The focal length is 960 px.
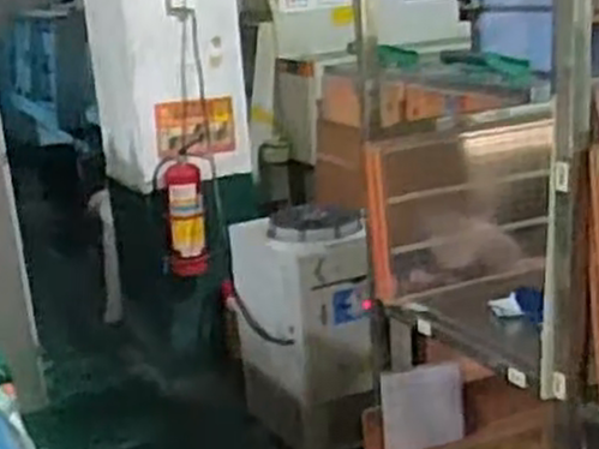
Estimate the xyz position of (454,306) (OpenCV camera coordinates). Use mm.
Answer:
(350, 187, 2159)

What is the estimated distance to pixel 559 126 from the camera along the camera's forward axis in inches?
56.64

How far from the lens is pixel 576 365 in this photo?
1544 mm

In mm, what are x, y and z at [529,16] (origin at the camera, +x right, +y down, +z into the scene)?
(651, -586, 2740)

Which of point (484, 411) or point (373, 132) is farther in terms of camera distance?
point (484, 411)

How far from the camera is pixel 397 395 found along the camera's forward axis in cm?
222.2

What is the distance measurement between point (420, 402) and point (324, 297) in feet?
2.188

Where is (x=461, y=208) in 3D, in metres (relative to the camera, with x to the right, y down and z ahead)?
(0.425, -0.041, 2.515)

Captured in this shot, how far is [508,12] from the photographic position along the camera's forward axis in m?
2.786

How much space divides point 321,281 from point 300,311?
10.8 centimetres

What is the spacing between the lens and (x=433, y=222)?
2579 mm

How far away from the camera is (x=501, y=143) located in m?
2.410

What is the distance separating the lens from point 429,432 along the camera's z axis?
89.29 inches

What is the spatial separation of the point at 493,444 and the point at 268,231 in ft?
3.341

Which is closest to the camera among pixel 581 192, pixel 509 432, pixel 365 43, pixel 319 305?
pixel 581 192

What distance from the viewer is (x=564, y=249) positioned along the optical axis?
1.488 m

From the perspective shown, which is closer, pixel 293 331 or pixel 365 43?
pixel 365 43

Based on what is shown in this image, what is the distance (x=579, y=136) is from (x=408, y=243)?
125.9 centimetres

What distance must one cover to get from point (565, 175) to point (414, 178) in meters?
1.170

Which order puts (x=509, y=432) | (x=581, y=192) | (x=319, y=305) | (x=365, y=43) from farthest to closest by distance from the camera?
(x=319, y=305)
(x=509, y=432)
(x=365, y=43)
(x=581, y=192)

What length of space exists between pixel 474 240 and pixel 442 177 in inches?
8.08

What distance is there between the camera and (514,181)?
2.344 meters

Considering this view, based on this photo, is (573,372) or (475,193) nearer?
(573,372)
